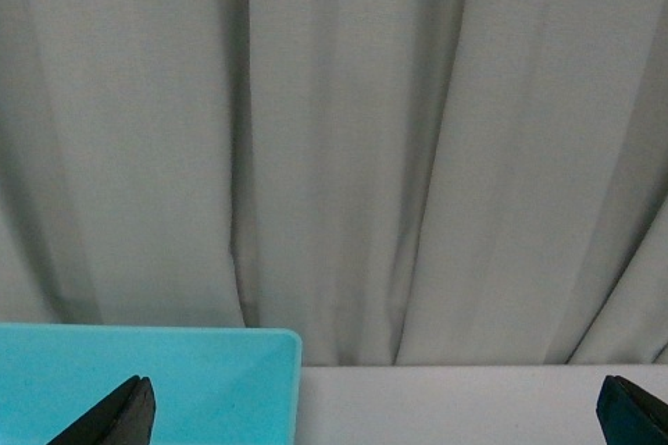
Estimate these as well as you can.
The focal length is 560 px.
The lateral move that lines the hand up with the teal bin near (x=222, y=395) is 7.3 centimetres to the left.
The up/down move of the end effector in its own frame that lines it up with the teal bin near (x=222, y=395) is 19.8 centimetres down.
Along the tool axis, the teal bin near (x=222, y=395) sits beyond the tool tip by 20.6 centimetres.
